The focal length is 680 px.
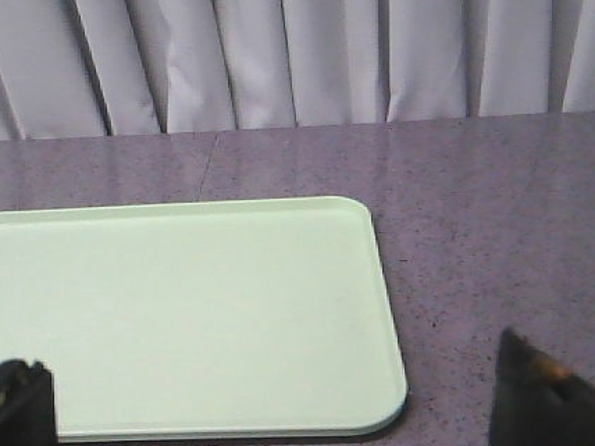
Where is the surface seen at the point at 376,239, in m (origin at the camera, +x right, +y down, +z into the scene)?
(0.061, 0.013, 0.540)

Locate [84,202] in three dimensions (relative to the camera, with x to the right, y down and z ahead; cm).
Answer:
(-20.6, -2.0, 65.1)

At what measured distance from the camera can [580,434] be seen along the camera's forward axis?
3.53 inches

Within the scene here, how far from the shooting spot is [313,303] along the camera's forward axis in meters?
0.486

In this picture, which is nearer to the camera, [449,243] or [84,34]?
[449,243]

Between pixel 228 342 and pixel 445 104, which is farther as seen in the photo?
pixel 445 104

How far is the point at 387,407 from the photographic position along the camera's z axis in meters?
0.395

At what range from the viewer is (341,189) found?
647mm

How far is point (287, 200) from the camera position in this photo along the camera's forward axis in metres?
0.601

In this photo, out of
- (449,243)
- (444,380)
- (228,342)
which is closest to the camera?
(444,380)

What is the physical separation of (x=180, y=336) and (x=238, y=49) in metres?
0.403

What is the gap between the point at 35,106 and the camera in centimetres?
77.8

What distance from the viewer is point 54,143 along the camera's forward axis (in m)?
0.788

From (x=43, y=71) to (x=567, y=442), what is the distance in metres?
0.761

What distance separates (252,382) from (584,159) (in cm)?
42.6

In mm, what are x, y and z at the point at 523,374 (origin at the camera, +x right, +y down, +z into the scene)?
(33, 22, 104)

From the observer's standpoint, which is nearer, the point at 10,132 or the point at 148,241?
the point at 148,241

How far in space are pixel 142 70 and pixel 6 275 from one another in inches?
12.73

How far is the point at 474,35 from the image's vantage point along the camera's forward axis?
748mm

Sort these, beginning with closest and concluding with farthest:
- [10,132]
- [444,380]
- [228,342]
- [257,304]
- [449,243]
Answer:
[444,380] → [228,342] → [257,304] → [449,243] → [10,132]

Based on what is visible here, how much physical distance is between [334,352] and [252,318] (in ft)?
0.214

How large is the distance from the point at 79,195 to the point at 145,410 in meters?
0.325

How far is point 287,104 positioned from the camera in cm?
78.4
